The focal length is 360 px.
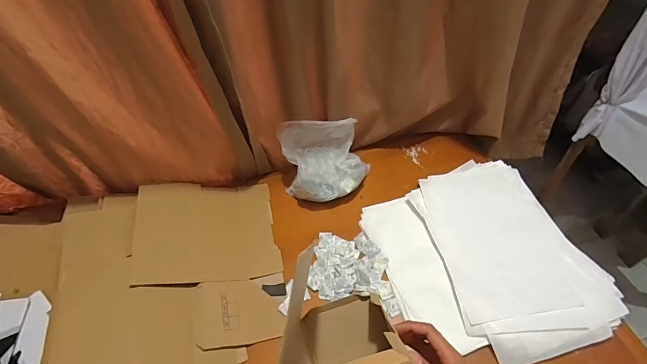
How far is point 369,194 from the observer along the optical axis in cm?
93.1

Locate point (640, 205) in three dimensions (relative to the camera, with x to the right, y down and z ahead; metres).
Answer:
(1.245, 0.093, 1.415)

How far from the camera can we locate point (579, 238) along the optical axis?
62.92 inches

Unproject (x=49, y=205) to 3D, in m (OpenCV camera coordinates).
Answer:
(-0.827, 0.072, 1.090)

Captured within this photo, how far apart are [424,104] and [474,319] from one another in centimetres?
51.8

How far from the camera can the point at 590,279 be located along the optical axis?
715mm

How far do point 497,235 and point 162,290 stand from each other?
720 mm

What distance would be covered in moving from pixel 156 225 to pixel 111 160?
170 millimetres

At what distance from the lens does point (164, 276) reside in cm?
74.9

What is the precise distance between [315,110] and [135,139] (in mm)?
400

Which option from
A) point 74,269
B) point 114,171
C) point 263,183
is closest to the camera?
point 74,269

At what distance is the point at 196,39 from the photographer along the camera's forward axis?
62.6 cm

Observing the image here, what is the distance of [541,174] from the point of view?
127.5cm

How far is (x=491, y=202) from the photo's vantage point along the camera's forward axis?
0.841 m

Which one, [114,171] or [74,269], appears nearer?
[74,269]

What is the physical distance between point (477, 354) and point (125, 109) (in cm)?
82.2

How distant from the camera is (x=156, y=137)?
2.563ft

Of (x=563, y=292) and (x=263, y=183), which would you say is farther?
(x=263, y=183)

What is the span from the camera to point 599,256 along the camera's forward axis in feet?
5.161

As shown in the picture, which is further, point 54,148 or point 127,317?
point 54,148

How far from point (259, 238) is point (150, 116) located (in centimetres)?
35.8

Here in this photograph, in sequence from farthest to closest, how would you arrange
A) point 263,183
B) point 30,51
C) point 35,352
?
point 263,183 > point 35,352 > point 30,51

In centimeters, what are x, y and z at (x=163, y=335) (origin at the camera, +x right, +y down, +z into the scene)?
(-30.3, 29.1, 68.4)
